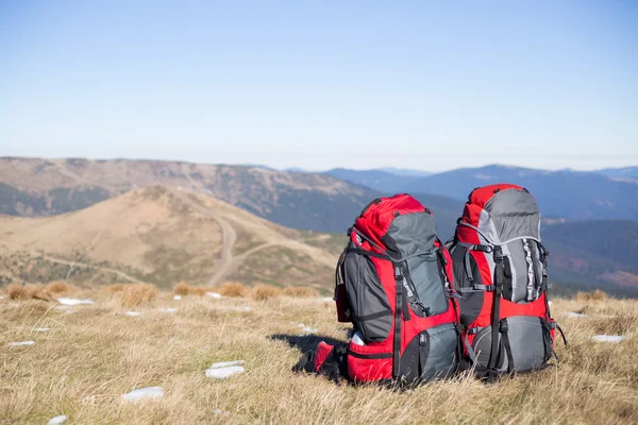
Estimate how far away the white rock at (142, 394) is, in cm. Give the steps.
Edges: (120, 397), (163, 392)
Physical size ≈ 40.3 cm
Size in the image = √((163 − 120)² + (397 − 392)²) = 43 px
Focal length ≈ 480 px
Distance = focal length × physical size ÷ size in the image = 480 × 40.3 ÷ 43 = 449.9 cm
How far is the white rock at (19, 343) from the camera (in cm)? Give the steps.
Edges: (8, 344), (34, 342)
Physical size ≈ 36.2 cm
Size in the image = √((34 − 8)² + (344 − 342)²) = 26 px
Distance = focal length × physical size ÷ size in the image = 480 × 36.2 ÷ 26 = 668.3 cm
